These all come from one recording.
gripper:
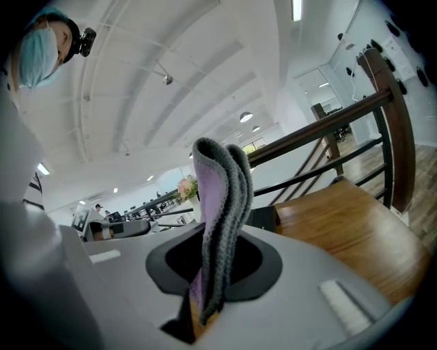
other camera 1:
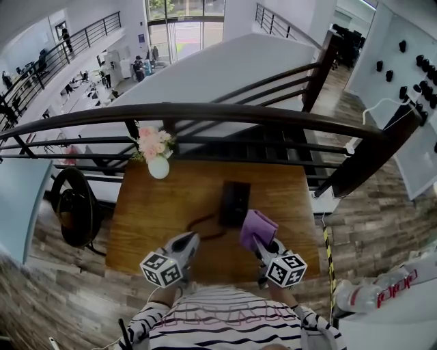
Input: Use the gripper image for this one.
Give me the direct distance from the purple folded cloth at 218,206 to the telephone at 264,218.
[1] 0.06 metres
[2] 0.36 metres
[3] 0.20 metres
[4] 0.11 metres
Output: [2] 0.36 metres
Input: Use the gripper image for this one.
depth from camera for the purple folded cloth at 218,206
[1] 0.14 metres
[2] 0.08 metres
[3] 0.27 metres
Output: [2] 0.08 metres
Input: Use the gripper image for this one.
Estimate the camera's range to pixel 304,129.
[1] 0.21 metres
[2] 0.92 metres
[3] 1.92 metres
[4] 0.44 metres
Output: [4] 0.44 metres
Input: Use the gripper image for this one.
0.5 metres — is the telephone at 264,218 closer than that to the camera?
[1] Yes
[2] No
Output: [1] Yes
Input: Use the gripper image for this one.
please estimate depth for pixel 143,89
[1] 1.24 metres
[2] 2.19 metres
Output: [2] 2.19 metres
